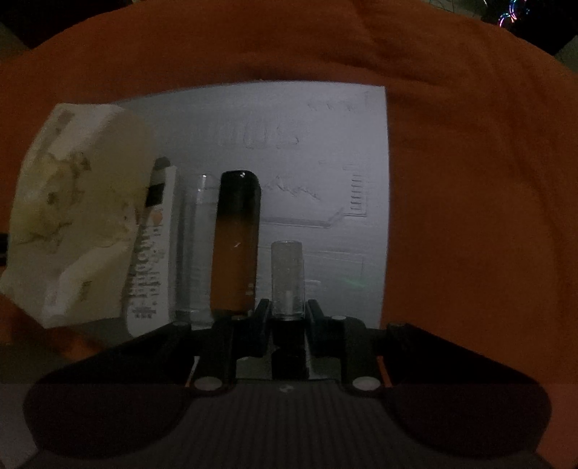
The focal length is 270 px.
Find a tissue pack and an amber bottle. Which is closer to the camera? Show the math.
Tissue pack: at (72, 202), depth: about 12.8 cm
Amber bottle: at (237, 242), depth: about 17.5 cm
Compare the depths: 12.8 < 17.5
Closer: tissue pack
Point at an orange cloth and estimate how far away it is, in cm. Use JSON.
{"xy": [470, 198], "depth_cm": 20.8}
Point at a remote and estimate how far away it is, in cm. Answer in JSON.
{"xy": [152, 253], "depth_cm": 18.4}
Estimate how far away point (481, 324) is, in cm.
19.6
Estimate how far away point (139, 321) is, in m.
0.177
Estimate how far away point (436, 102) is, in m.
0.219
